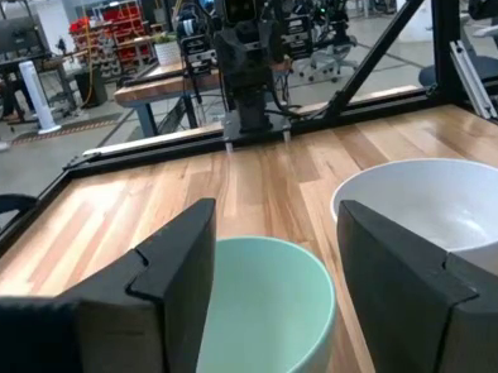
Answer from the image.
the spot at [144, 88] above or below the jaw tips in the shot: above
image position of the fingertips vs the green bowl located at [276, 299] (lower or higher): higher
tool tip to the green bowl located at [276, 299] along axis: 14.7cm
